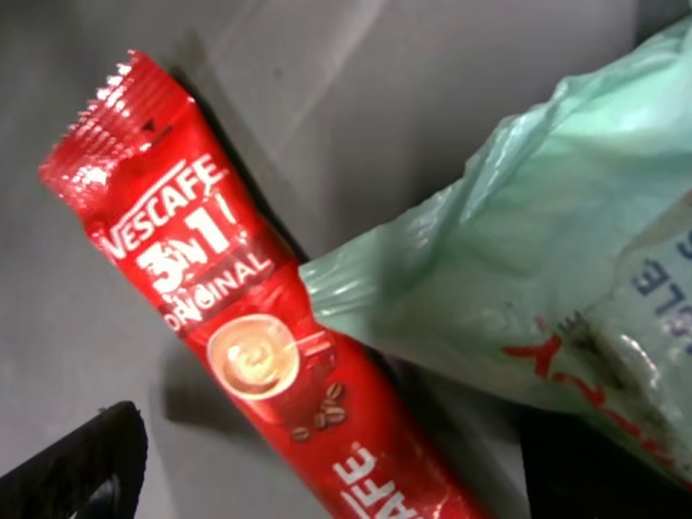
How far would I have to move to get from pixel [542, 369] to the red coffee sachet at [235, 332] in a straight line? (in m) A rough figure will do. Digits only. 0.05
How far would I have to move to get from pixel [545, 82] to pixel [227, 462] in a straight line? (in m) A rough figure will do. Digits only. 0.10
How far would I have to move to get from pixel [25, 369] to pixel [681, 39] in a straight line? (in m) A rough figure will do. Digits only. 0.13
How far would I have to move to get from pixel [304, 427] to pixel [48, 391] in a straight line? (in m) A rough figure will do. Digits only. 0.06
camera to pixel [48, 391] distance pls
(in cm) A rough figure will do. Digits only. 10
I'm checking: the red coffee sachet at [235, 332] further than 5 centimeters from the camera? Yes.
